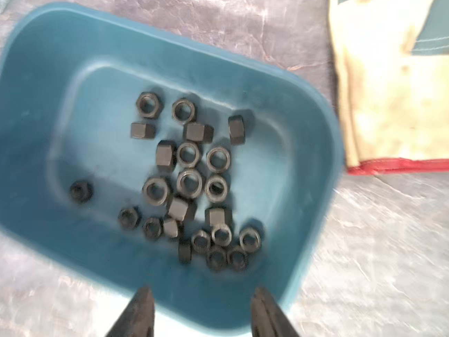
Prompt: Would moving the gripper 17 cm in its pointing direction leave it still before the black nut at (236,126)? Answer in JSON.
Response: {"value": false}

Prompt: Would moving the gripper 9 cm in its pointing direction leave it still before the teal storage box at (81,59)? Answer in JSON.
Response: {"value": true}

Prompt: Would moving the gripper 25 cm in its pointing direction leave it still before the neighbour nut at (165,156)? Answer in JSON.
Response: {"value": false}

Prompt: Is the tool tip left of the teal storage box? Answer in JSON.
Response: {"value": false}

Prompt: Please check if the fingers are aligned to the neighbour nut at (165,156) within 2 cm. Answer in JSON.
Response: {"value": false}

